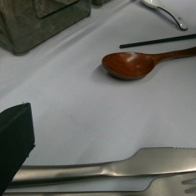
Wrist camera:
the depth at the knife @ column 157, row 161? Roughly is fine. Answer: 5 in
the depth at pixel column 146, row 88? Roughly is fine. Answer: 7 in
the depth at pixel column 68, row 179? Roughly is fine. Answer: 5 in
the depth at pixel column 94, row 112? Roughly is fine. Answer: 6 in
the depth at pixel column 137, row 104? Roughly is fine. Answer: 7 in
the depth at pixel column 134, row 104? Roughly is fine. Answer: 7 in
